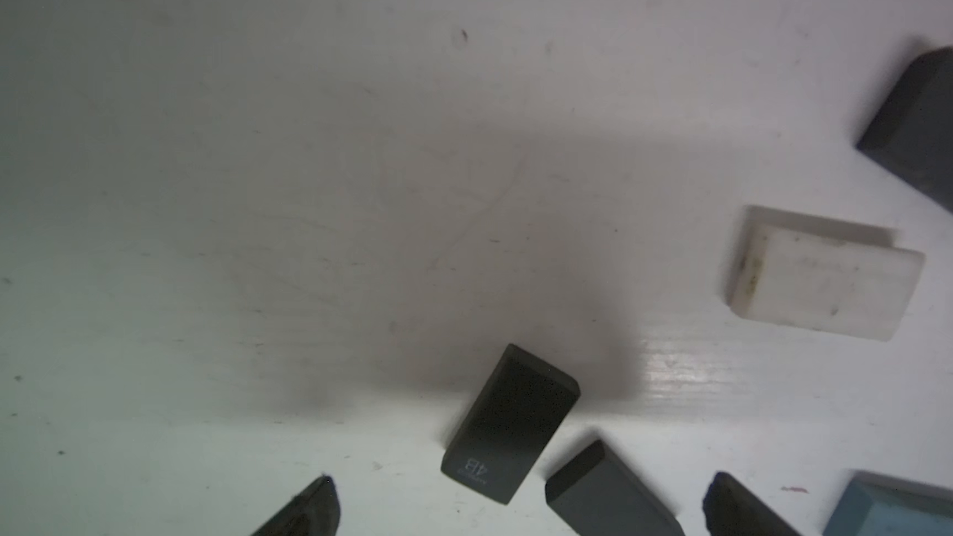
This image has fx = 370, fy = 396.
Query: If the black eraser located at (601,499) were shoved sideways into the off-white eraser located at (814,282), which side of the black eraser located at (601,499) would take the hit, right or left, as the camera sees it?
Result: Right
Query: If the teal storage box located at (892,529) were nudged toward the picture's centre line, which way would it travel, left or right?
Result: Left
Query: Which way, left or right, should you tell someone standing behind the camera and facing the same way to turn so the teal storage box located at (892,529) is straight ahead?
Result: Right
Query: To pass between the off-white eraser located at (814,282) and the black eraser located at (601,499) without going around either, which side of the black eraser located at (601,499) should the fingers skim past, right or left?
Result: Right
